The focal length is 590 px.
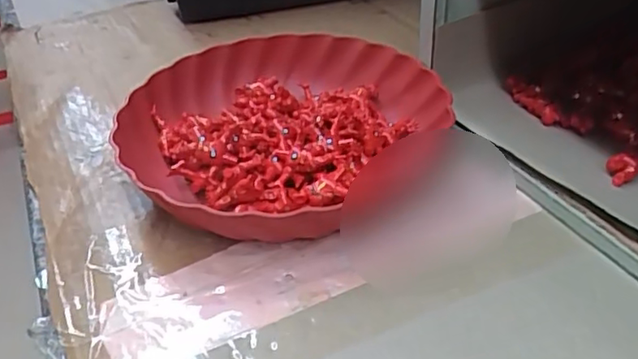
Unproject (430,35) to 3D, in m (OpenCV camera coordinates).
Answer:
(0.088, -0.113, 0.466)

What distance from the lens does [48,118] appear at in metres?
0.543

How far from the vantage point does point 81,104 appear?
1.848 feet

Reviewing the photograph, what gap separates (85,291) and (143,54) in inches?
14.47

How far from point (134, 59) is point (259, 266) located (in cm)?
38.3

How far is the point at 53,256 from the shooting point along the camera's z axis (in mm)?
397

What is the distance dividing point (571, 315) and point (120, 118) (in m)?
0.340

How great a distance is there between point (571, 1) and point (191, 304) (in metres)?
0.393

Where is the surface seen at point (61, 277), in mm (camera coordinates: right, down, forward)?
(-167, 63, 384)

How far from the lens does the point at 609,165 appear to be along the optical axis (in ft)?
1.329

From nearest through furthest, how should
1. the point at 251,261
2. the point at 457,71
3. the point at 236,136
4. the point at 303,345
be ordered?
the point at 303,345 < the point at 251,261 < the point at 236,136 < the point at 457,71

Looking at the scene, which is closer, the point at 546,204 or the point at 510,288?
the point at 510,288

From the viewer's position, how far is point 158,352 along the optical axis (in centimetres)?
33.2

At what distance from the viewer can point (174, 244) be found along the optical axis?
0.405 meters

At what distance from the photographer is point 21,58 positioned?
2.211 ft

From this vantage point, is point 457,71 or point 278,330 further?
point 457,71

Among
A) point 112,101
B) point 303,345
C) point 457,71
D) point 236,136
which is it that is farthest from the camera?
point 112,101

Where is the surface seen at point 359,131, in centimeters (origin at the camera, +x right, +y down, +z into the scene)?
(3.0, -3.5, 43.9)

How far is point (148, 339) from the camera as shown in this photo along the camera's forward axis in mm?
339

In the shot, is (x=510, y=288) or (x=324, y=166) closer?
(x=510, y=288)

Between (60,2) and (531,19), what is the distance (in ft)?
2.275

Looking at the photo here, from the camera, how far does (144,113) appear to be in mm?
473
